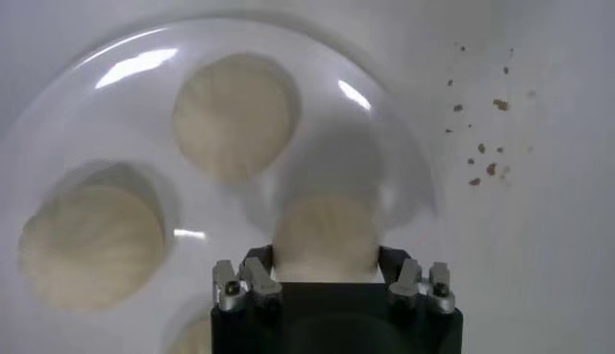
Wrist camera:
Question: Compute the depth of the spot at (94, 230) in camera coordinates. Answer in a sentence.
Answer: I'd estimate 21.2 cm.

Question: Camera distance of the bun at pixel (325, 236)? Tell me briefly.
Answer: Roughly 21.0 cm from the viewpoint.

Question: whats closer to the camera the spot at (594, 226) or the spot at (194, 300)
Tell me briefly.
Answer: The spot at (194, 300).

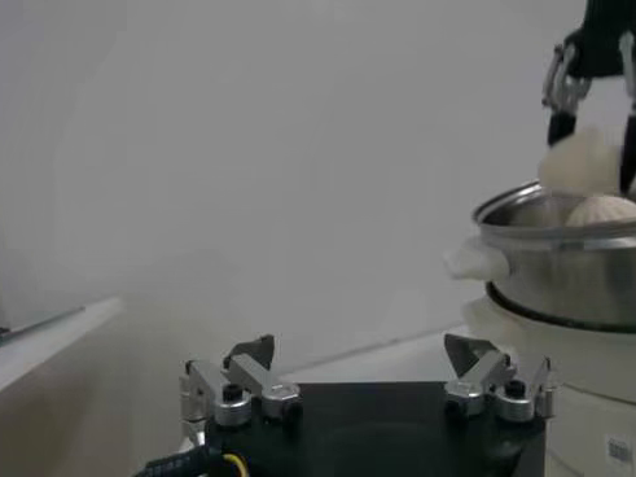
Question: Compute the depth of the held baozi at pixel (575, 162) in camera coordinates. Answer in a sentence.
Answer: I'd estimate 33.4 cm.

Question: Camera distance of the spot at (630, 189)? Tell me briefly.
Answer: Roughly 31.7 cm from the viewpoint.

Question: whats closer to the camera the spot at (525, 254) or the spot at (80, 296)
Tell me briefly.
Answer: The spot at (525, 254).

